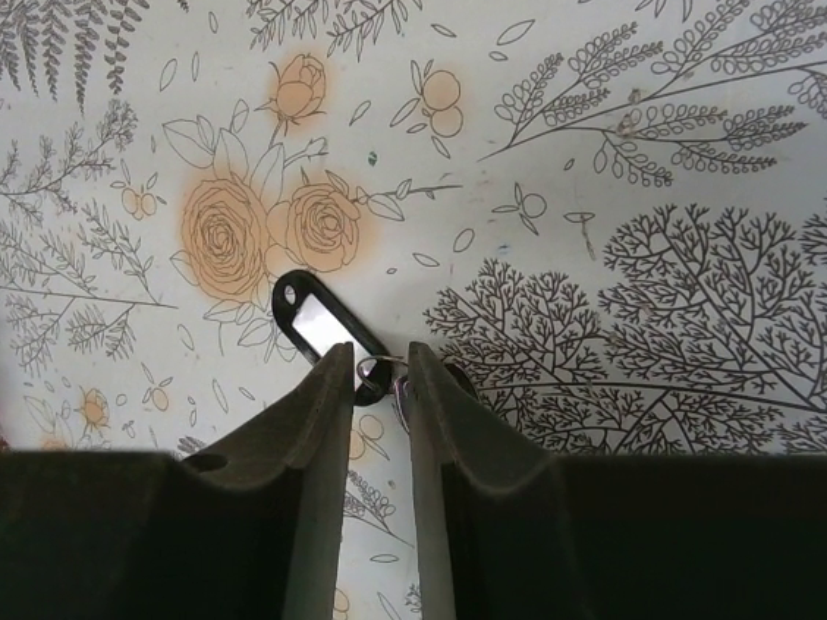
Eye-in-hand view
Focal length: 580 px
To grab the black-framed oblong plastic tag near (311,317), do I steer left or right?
left

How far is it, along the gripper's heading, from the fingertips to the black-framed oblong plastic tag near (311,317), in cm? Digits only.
2.2

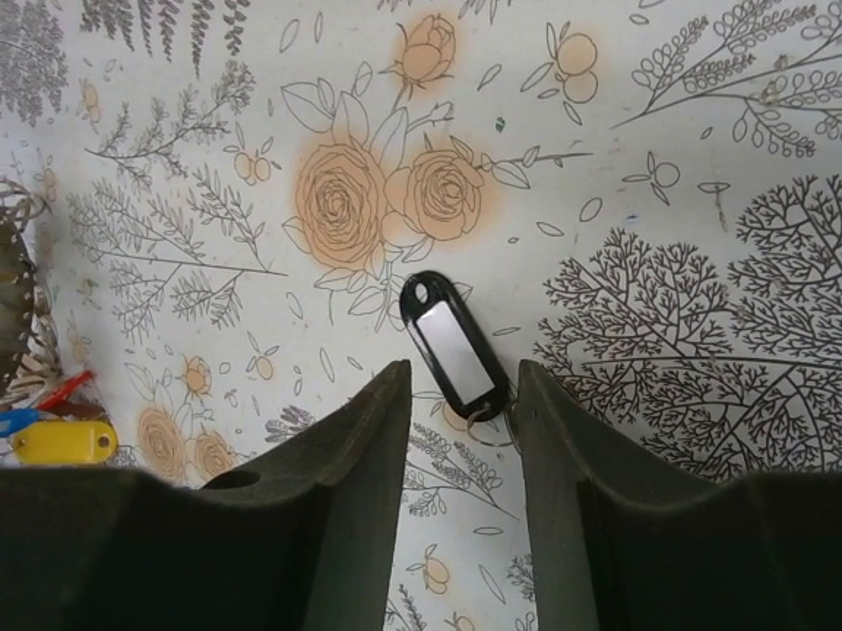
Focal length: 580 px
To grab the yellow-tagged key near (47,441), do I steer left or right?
left

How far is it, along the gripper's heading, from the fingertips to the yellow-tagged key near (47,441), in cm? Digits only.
4.7

